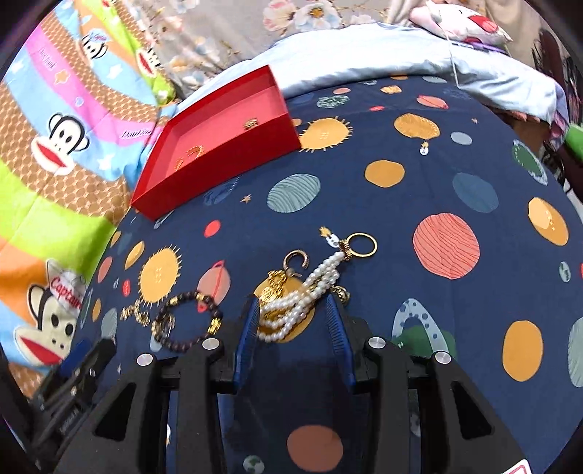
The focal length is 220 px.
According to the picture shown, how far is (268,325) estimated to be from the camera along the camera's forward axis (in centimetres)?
13.1

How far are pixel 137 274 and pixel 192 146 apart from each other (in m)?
0.248

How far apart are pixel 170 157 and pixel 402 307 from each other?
0.437m

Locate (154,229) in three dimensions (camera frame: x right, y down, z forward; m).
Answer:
(-0.191, -0.021, 0.269)

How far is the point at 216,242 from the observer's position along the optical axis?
199 millimetres

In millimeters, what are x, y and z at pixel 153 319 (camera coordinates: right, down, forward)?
(-132, 70, 176)

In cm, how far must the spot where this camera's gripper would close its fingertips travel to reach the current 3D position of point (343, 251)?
4.7

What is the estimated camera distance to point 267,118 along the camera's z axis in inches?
11.76

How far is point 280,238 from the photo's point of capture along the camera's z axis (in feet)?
0.566

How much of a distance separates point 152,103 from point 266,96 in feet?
1.921

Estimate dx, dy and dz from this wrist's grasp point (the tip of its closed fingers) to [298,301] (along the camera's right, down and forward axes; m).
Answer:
(0.002, -0.004, 0.000)

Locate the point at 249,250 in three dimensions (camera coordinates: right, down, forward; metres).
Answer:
(-0.035, 0.004, 0.178)

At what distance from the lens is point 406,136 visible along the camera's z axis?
0.620 feet

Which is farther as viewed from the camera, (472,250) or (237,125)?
(237,125)

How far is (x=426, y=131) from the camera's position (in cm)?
18.4

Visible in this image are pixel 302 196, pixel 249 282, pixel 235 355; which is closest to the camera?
pixel 235 355

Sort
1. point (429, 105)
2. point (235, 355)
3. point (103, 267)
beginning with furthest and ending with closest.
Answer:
point (103, 267), point (429, 105), point (235, 355)

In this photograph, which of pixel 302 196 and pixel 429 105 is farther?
pixel 429 105

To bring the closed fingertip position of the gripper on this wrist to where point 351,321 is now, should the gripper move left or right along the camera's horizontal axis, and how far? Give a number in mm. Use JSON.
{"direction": "right", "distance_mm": 24}

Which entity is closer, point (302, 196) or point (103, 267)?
point (302, 196)

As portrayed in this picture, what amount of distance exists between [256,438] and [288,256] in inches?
4.85

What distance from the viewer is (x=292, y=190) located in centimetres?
19.7

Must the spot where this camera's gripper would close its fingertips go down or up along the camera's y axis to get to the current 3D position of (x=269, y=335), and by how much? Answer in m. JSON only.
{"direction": "down", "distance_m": 0.018}

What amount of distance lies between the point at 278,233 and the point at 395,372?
134mm

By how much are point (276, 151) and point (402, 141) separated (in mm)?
134

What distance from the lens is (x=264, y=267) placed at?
163mm

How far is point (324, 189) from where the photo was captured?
0.185 metres
